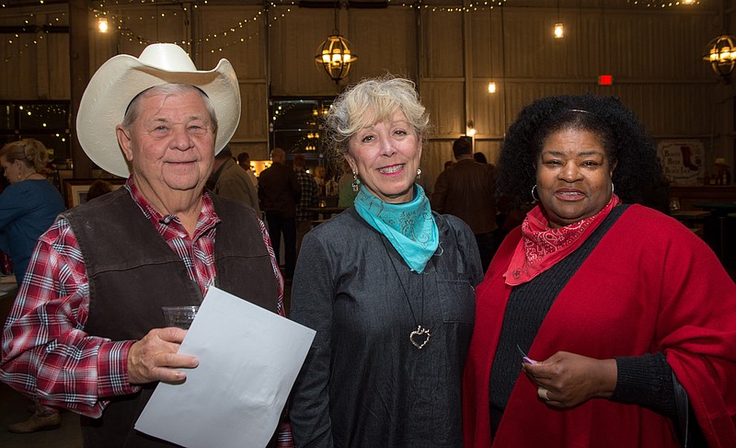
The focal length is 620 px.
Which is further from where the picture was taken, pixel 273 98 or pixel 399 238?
pixel 273 98

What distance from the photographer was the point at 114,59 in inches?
68.4

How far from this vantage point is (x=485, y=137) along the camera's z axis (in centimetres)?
1529

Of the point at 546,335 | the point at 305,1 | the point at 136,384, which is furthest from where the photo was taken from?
the point at 305,1

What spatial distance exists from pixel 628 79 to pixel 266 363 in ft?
53.2

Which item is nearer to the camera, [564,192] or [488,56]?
[564,192]

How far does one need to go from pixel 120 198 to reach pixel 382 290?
78 cm

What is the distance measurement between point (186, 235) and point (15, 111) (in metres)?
14.9

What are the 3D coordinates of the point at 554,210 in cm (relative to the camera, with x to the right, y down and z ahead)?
(58, -4, 194)

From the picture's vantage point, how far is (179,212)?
180 centimetres

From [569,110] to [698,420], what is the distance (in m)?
0.97

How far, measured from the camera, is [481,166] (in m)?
6.62

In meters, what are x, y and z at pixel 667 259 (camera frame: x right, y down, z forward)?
(0.83, 0.10, 1.72)

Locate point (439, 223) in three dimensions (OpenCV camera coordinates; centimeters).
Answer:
(23, 0, 205)

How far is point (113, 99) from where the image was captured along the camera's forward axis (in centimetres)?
183

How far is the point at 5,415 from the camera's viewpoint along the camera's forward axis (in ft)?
15.1

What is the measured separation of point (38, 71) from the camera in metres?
14.3

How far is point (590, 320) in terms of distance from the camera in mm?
1755

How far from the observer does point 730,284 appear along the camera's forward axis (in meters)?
1.70

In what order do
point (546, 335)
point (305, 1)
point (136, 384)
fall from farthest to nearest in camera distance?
point (305, 1)
point (546, 335)
point (136, 384)

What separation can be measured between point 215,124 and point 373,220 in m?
0.57

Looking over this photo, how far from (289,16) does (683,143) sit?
1042 centimetres

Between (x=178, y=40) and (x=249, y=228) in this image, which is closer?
(x=249, y=228)
